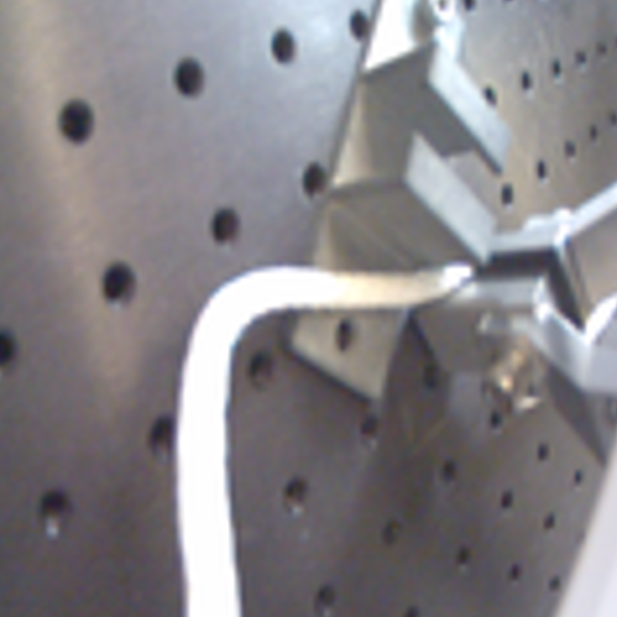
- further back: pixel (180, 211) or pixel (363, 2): pixel (363, 2)
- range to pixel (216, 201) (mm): 111
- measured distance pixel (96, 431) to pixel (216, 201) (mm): 42
